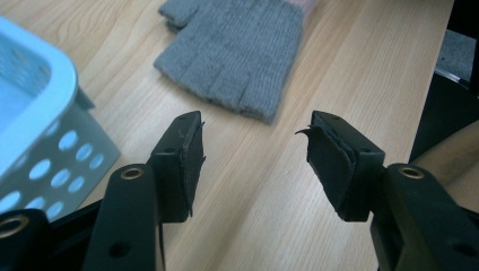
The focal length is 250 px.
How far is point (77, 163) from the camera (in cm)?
12.0
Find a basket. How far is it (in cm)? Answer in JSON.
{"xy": [59, 151], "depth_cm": 10.4}
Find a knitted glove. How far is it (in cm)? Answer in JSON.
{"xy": [226, 59], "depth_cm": 18.9}
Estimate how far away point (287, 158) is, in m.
0.169
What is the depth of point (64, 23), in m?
0.198
